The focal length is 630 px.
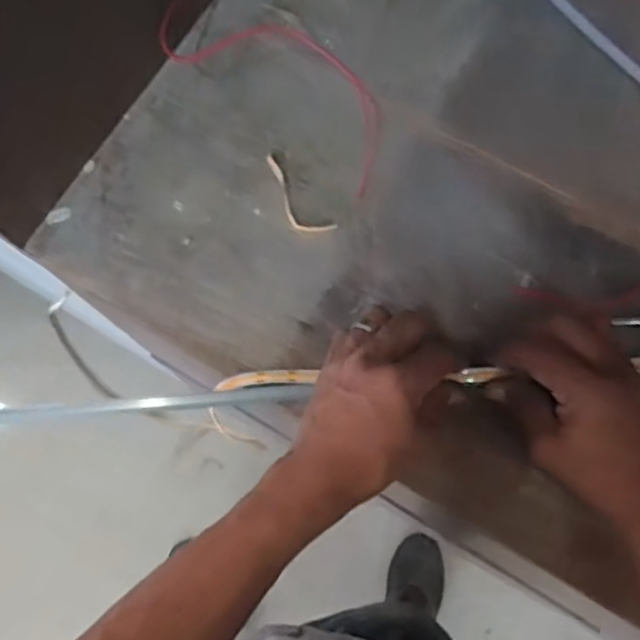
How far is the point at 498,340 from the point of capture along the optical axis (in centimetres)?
45.7

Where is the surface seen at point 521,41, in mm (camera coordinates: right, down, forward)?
(171, -236, 531)

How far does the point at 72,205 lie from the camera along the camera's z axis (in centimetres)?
49.0

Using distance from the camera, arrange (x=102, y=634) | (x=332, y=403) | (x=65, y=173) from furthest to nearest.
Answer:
(x=65, y=173) > (x=332, y=403) > (x=102, y=634)

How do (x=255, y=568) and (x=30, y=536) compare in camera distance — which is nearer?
(x=255, y=568)

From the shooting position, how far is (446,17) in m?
0.54

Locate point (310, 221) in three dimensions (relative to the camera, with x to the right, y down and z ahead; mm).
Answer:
(-7, -76, 487)

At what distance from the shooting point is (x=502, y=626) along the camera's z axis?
1252 millimetres

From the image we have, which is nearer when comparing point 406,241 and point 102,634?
point 102,634

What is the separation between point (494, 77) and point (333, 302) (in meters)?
0.24

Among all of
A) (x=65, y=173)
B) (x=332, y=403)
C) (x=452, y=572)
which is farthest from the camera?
(x=452, y=572)

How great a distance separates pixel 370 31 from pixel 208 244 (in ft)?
0.77

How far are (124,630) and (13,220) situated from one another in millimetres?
289

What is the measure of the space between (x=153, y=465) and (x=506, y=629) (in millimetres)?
799

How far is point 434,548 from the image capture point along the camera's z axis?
1.26 metres

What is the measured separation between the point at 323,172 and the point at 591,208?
0.700ft

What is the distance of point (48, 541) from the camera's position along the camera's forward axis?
56.57 inches

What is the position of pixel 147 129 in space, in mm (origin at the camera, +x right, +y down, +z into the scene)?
(-140, -155, 509)

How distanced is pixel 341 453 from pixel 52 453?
3.645 feet

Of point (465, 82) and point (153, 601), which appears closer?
point (153, 601)

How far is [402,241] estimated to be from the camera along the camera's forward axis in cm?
48.9

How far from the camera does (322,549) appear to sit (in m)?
1.36

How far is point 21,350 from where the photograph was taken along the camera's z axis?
4.771 ft
